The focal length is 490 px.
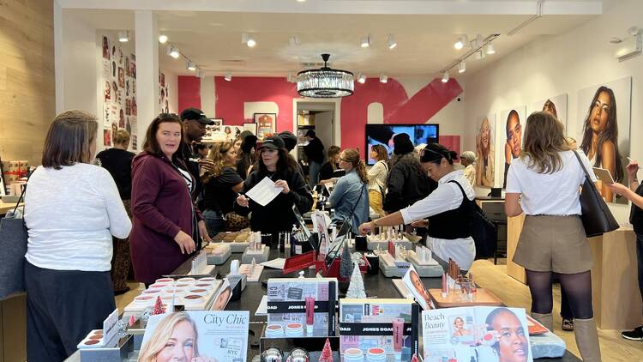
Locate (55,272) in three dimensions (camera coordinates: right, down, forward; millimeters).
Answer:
(-1126, 386, 2064)

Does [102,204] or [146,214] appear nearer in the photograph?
[102,204]

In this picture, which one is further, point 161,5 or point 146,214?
point 161,5

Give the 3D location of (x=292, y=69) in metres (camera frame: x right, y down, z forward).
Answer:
(-0.51, -1.99, 8.70)

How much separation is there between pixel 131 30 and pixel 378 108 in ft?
18.1

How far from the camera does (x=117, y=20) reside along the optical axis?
4.91 metres

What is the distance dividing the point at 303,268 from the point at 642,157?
347cm

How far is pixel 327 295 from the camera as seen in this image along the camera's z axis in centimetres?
138

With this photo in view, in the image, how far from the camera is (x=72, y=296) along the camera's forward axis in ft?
6.82

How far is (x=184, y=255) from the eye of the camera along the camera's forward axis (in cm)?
263

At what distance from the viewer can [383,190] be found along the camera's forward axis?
5730 mm

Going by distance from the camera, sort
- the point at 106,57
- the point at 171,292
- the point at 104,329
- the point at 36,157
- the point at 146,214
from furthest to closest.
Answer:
the point at 106,57
the point at 36,157
the point at 146,214
the point at 171,292
the point at 104,329

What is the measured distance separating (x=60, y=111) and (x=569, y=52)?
5390 millimetres

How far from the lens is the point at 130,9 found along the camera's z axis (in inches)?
179

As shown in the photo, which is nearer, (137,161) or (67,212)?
(67,212)

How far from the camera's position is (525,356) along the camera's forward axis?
117cm

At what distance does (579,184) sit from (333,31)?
3.39m

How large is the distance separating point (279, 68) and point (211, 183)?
15.9 ft

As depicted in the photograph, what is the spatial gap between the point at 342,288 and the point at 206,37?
526cm

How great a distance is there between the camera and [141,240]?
2564mm

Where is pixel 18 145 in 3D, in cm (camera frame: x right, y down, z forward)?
(-244, -29, 393)

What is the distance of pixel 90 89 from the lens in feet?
17.3

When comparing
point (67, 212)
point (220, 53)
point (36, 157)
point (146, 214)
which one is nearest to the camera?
point (67, 212)
